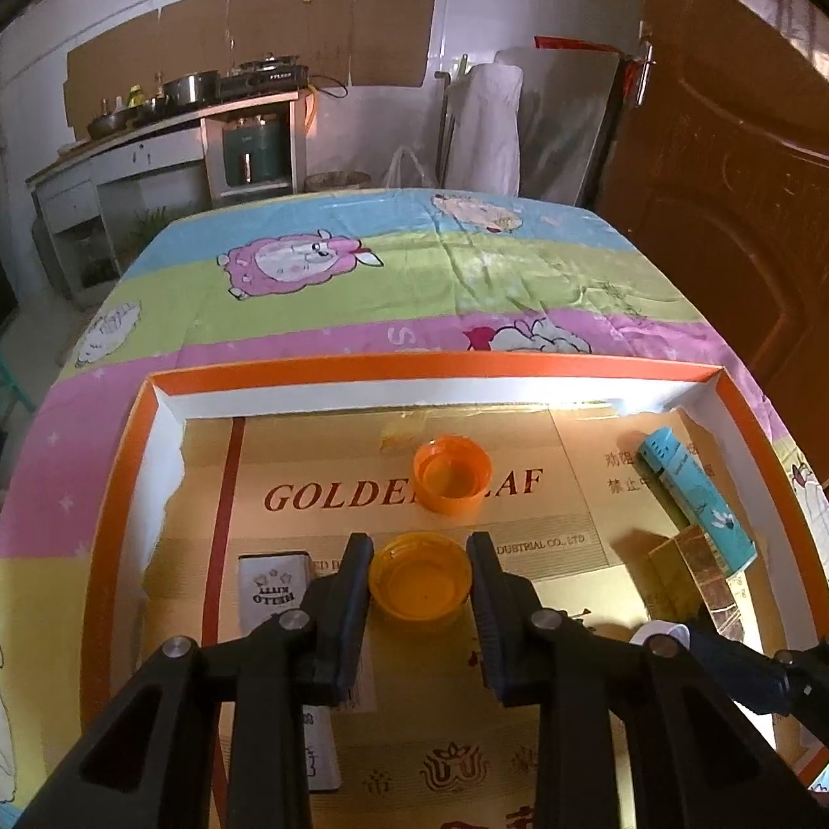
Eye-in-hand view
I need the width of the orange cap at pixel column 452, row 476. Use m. 0.029 meters
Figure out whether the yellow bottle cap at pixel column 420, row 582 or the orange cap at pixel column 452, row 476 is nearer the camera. The yellow bottle cap
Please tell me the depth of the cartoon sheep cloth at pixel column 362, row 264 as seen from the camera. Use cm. 26.3 centimeters
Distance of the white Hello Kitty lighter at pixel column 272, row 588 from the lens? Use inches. 4.4 inches
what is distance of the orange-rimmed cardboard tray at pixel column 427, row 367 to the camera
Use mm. 161 millimeters
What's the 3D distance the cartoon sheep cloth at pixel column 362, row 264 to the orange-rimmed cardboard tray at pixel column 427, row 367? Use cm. 14.8 centimeters
